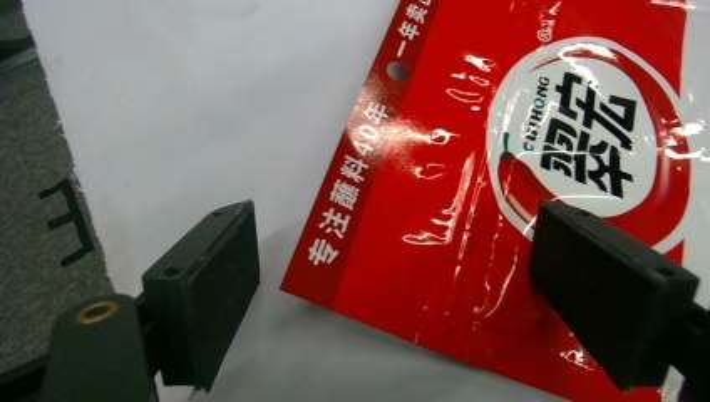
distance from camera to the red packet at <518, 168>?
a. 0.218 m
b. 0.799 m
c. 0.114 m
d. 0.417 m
c
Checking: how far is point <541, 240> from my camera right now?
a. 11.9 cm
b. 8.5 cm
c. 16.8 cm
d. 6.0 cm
b
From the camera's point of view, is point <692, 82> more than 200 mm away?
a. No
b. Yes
a
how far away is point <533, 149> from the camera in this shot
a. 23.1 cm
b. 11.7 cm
b
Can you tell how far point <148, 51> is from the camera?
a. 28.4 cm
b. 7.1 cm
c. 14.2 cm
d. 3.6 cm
c
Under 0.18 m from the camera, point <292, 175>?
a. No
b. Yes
b
